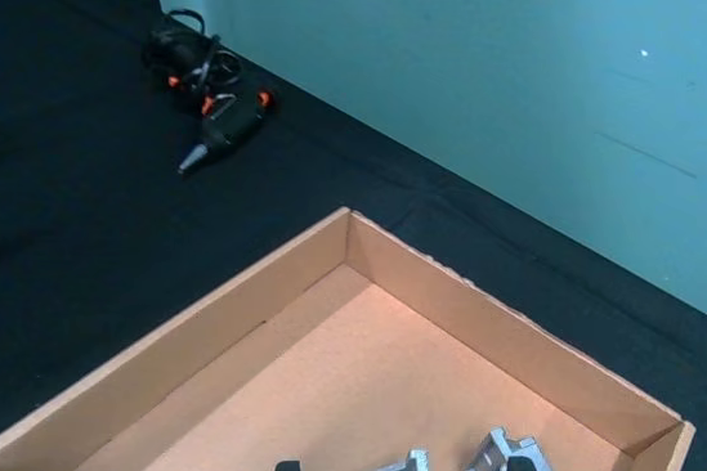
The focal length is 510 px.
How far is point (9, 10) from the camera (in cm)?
47.7
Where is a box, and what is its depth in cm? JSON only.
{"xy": [348, 353], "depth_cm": 26.8}
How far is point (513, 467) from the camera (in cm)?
15.2
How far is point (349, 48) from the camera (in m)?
0.741
